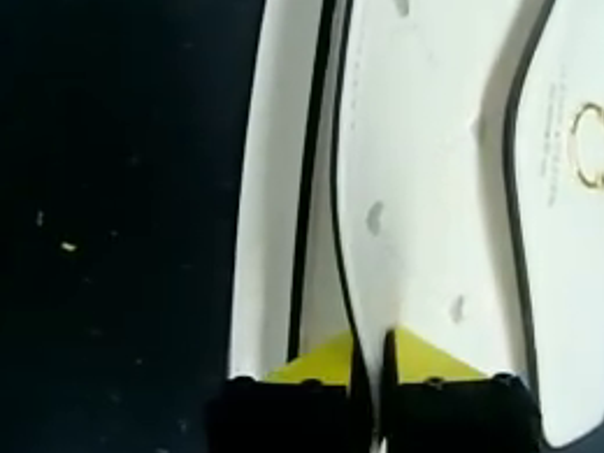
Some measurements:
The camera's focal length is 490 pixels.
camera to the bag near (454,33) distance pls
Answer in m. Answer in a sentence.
The bag near (454,33) appears at a camera distance of 0.105 metres.
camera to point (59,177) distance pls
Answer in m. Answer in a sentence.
Point (59,177) appears at a camera distance of 0.116 metres.
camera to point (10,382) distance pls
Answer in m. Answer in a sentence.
Point (10,382) appears at a camera distance of 0.113 metres.
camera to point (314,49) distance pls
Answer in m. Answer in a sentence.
Point (314,49) appears at a camera distance of 0.141 metres.
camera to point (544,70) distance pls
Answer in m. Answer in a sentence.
Point (544,70) appears at a camera distance of 0.115 metres.
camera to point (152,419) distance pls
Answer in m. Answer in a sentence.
Point (152,419) appears at a camera distance of 0.131 metres.
